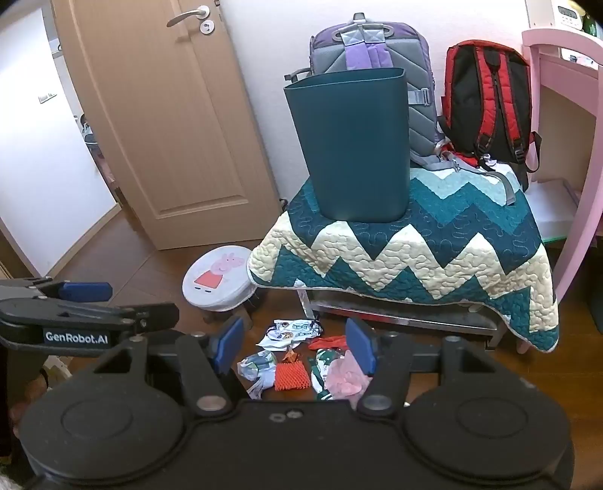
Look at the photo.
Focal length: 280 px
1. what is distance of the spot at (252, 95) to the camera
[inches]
Somewhere near 37.0 in.
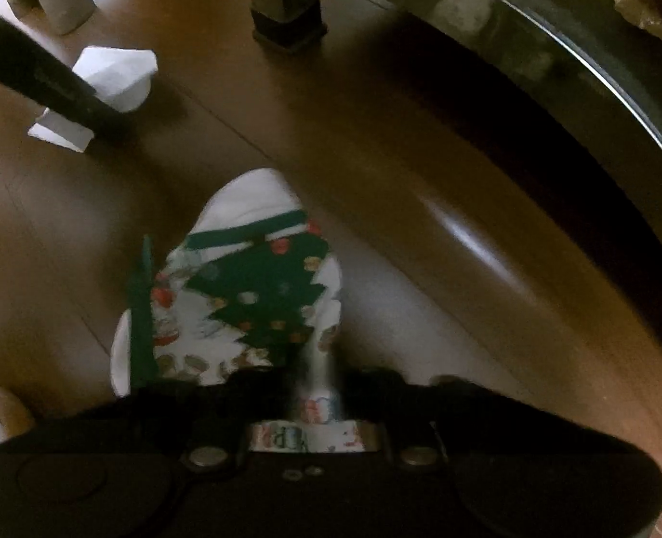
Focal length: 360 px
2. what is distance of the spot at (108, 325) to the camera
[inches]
Somewhere near 6.7 in.
